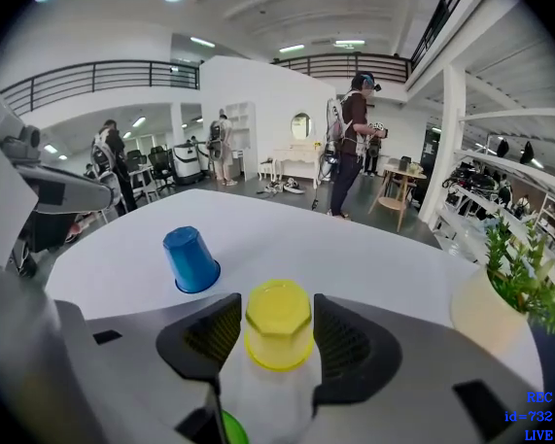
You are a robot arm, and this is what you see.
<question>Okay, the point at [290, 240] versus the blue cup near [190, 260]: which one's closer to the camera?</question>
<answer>The blue cup near [190, 260]</answer>
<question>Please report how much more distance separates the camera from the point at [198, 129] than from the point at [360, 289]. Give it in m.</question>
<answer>5.48 m</answer>
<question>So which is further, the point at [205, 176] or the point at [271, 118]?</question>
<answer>The point at [205, 176]</answer>
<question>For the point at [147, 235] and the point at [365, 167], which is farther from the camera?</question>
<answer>The point at [365, 167]</answer>
